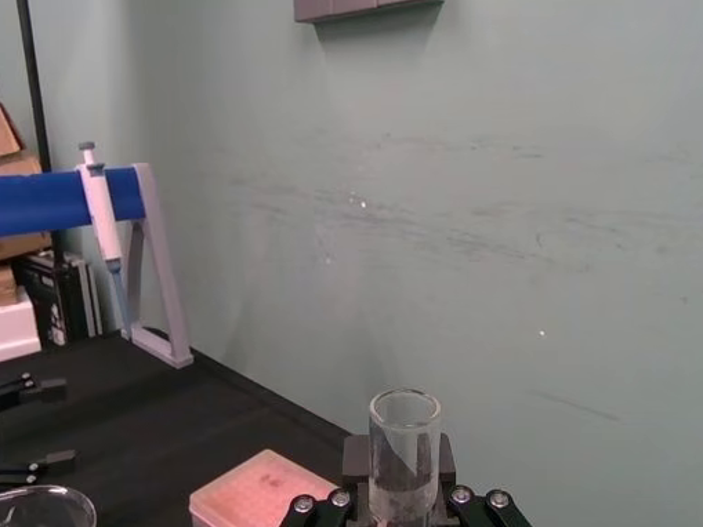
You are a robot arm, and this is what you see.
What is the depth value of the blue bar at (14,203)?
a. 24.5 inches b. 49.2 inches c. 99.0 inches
a.
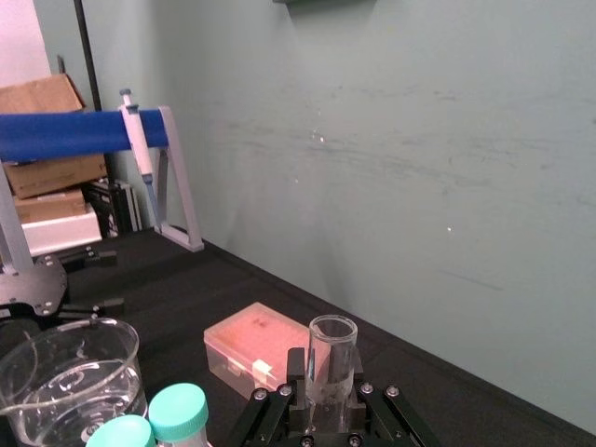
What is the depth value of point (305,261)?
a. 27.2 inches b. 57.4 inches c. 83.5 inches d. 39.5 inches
d.
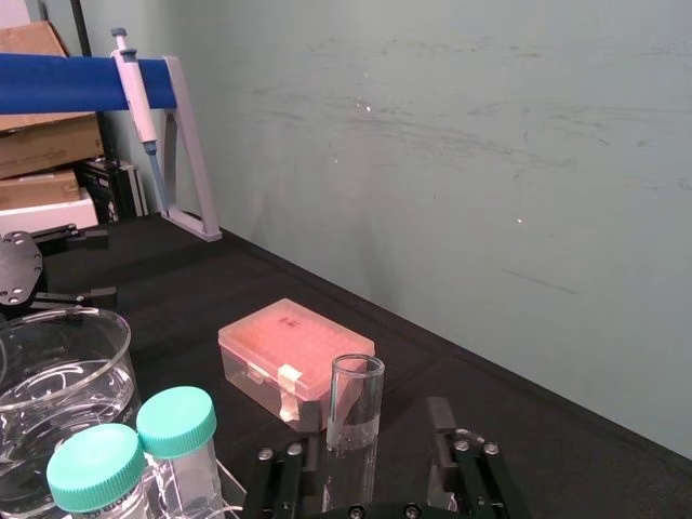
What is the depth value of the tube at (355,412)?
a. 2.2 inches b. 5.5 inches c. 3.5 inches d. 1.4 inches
b.
